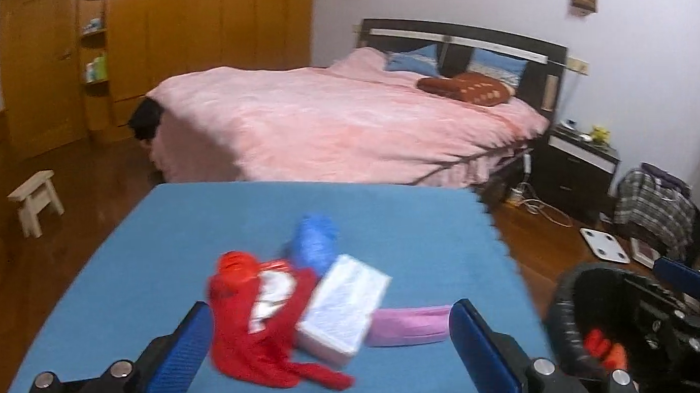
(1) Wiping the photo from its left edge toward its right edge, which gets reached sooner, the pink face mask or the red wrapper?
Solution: The red wrapper.
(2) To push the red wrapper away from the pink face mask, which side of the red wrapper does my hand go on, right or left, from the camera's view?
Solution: Right.
